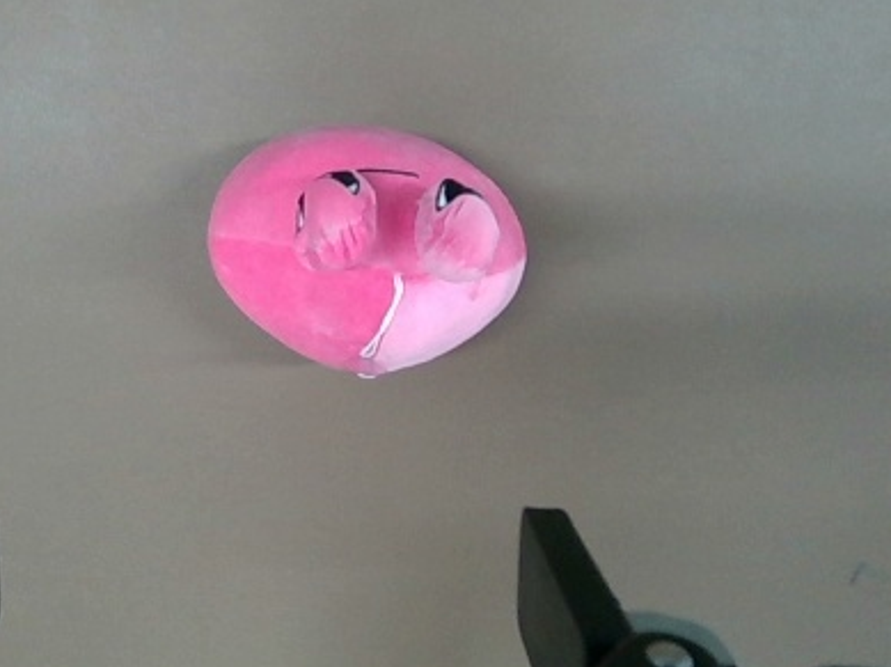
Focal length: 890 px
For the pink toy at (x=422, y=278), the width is 18.3 centimetres.
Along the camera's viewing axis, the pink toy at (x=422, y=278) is 48.1 centimetres out.
